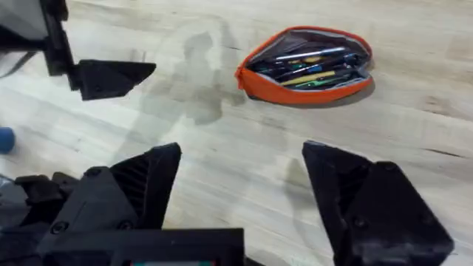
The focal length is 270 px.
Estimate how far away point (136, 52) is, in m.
0.631
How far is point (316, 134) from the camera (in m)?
0.485
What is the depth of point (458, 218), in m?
0.407
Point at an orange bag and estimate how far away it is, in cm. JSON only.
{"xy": [261, 88], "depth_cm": 45.4}
